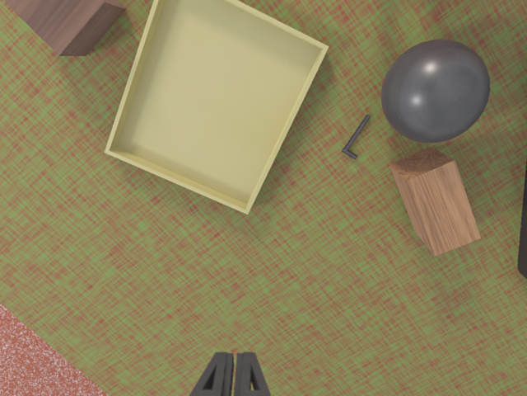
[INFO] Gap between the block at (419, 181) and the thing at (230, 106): 8.7 cm
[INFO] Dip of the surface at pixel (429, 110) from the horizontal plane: 24 degrees
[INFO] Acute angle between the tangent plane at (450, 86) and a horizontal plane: 11 degrees
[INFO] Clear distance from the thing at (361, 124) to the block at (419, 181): 2.7 cm
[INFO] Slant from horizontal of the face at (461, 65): 35 degrees
